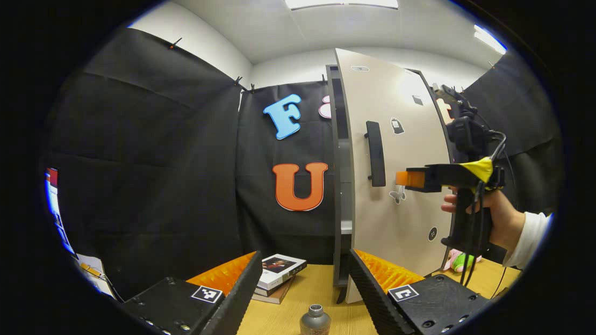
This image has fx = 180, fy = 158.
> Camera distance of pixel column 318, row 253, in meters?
Looks like 0.812 m.
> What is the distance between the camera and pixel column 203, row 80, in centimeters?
Pixel column 203, row 80 sits about 85.5 cm away.
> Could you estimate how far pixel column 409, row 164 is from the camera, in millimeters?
345 mm from the camera.
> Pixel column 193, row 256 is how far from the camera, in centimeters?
Approximately 67.9 cm.
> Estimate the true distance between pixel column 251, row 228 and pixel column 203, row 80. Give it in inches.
Straight line: 43.8 in.
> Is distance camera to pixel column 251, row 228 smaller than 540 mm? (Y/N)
N.
